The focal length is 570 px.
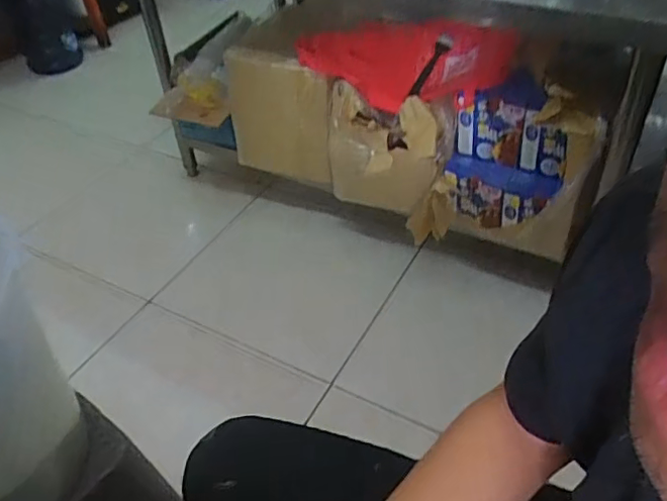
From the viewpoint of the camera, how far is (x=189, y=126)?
1.714 meters

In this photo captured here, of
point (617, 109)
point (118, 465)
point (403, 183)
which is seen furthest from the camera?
point (403, 183)

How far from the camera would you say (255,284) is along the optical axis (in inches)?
63.87

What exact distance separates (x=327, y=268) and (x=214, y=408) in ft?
1.713

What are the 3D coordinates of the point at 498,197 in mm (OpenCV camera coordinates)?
(377, -121, 1305)

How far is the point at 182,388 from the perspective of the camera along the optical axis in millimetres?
1349

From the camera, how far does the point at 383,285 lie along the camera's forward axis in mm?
1678

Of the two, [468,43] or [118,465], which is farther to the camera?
[468,43]

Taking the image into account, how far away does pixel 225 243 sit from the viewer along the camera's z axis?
65.28 inches

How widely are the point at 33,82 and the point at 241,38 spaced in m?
1.404

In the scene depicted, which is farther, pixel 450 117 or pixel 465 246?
pixel 465 246

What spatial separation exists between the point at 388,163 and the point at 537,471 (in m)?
0.978

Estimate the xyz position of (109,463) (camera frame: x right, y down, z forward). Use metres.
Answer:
(-0.295, 0.281, 0.755)

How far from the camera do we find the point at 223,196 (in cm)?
229.6

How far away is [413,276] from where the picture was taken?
5.196 ft

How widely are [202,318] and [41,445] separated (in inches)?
34.87

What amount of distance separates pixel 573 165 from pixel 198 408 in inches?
38.42

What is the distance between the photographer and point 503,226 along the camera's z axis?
1356mm

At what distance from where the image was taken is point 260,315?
1.637 meters

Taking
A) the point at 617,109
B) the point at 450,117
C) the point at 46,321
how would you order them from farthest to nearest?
the point at 46,321 > the point at 450,117 > the point at 617,109

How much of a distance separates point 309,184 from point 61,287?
79.0 cm

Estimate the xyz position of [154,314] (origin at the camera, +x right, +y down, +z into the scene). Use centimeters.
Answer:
(-50.0, 17.9, 159.7)

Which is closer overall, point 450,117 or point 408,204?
point 450,117
